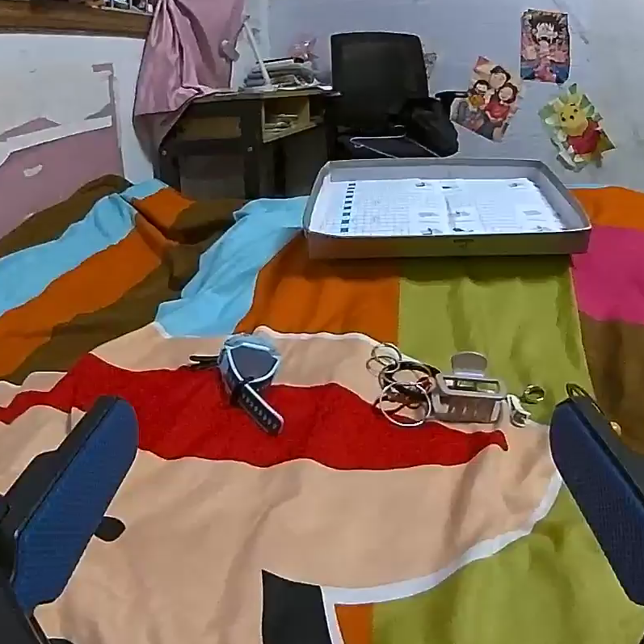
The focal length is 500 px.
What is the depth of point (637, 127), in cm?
215.7
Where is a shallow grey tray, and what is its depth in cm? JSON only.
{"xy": [446, 246], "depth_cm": 55.2}
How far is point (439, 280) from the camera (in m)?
0.567
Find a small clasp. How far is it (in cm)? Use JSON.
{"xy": [520, 409], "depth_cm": 40.2}
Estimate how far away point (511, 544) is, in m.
0.268
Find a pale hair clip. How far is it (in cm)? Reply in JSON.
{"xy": [466, 393], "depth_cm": 38.5}
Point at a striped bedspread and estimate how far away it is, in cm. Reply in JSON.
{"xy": [482, 310], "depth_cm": 53.2}
